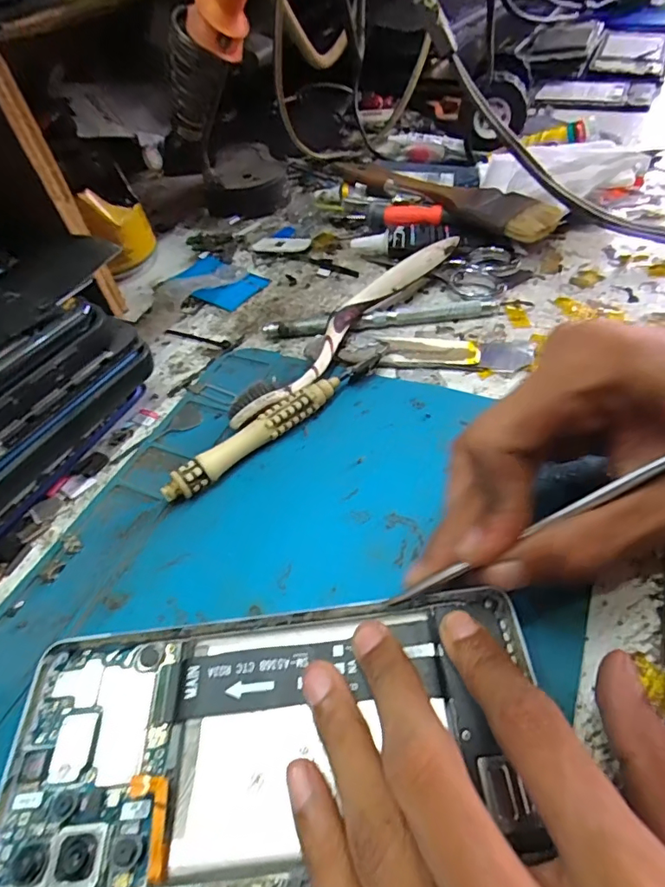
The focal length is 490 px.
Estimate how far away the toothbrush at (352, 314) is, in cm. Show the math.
Edges: (237, 429), (438, 241)
Real size across the view ≈ 14.7 cm
Size in pixels = sqrt((438 - 237)^2 + (429 - 241)^2) = 275 px
Depth = focal length * real size / size in pixels = 490 * 14.7 / 275 = 26.2 cm
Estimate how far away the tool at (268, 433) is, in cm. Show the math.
Edges: (164, 498), (381, 352)
Real size across the view ≈ 12.1 cm
Size in pixels = sqrt((381 - 164)^2 + (498 - 352)^2) = 262 px
Depth = focal length * real size / size in pixels = 490 * 12.1 / 262 = 22.6 cm
